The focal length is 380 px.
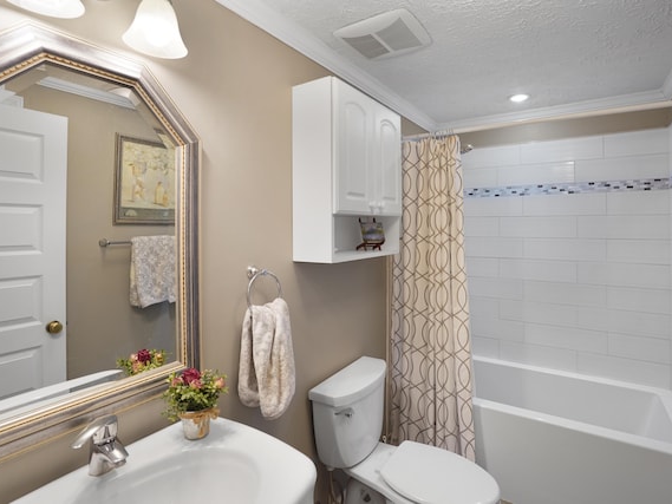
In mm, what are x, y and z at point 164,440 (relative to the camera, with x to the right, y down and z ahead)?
(-496, 548, 1110)

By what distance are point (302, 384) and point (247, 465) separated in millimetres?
730

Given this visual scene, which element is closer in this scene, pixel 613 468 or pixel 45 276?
pixel 45 276

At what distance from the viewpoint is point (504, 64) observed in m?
2.01

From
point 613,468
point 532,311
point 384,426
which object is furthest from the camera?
point 532,311

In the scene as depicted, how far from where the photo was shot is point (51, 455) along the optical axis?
3.18 ft

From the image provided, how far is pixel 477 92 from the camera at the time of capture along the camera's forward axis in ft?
7.95

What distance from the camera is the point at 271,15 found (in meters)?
1.56

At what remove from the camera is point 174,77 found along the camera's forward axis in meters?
1.25

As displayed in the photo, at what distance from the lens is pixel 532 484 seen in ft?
6.65

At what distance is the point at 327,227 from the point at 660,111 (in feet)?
7.87

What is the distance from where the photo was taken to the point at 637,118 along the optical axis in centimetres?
247

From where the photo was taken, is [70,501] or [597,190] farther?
[597,190]

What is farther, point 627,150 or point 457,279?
point 627,150

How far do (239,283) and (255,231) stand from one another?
22cm

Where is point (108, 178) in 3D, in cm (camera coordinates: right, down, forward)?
(-64, -21, 107)

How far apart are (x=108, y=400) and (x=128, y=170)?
0.66 metres

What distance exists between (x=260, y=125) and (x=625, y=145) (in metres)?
2.46

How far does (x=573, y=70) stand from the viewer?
2.09 m

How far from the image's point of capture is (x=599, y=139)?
8.50 ft

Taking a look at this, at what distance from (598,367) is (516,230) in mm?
1106

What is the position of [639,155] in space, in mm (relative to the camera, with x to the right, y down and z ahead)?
(2013, -643, 2481)

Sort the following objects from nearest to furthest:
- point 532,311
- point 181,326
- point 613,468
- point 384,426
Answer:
point 181,326 < point 613,468 < point 384,426 < point 532,311
